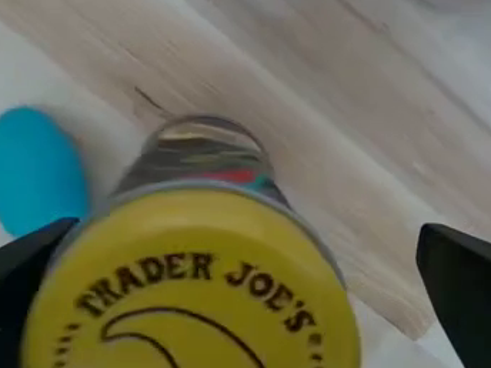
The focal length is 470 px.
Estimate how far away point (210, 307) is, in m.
0.060
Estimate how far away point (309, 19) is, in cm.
15.7
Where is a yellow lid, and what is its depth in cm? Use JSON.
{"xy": [191, 323], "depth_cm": 6.1}
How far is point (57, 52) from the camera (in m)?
0.160
